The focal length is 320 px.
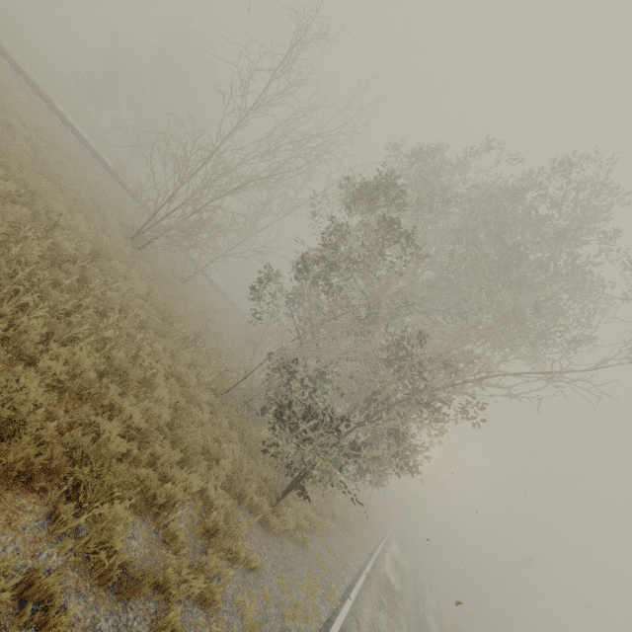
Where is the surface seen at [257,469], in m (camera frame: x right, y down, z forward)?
(-1.92, 5.01, 10.30)

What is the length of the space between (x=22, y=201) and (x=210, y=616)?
10.5m

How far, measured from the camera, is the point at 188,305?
18.4m

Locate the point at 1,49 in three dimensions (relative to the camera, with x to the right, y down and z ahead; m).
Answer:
(-16.86, -14.26, 16.94)

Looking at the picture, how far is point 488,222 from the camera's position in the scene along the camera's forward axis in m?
13.6

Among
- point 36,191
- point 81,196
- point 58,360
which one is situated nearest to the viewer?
point 58,360

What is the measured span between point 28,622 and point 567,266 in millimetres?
16305

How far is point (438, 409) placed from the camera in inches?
416

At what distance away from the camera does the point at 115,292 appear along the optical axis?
9.73 meters

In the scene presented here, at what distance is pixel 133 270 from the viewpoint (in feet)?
41.4

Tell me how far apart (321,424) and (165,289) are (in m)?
10.0

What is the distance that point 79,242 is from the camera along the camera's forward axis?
846cm

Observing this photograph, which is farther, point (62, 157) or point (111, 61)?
point (111, 61)

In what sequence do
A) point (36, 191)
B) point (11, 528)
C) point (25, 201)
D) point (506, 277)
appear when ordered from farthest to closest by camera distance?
point (506, 277) > point (36, 191) > point (25, 201) > point (11, 528)

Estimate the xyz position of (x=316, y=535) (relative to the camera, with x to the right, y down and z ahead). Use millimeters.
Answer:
(19, 8317, 11961)

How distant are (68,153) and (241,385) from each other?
14985mm

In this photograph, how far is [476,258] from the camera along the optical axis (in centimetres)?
1248

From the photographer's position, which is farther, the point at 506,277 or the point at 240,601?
the point at 506,277

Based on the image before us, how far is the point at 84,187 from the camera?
45.9ft

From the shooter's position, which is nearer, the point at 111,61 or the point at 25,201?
the point at 25,201

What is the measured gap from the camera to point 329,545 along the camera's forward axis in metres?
12.5
